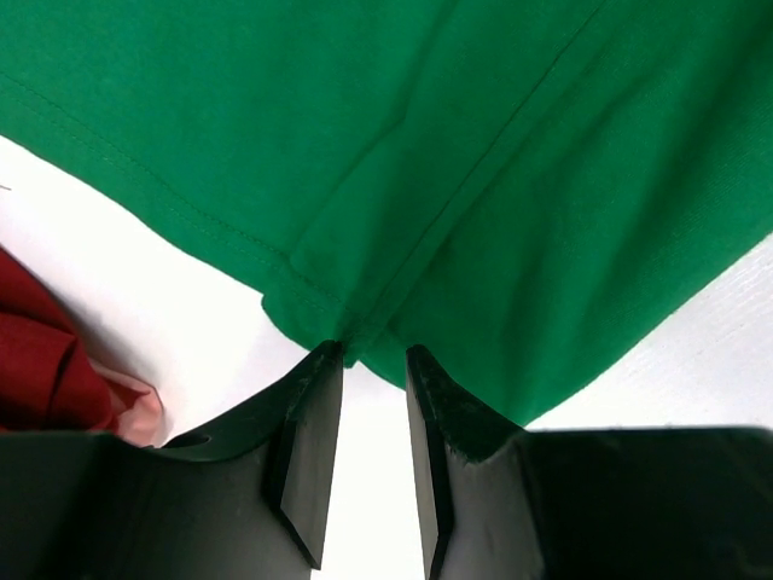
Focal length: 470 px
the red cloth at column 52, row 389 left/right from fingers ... 6 inches left
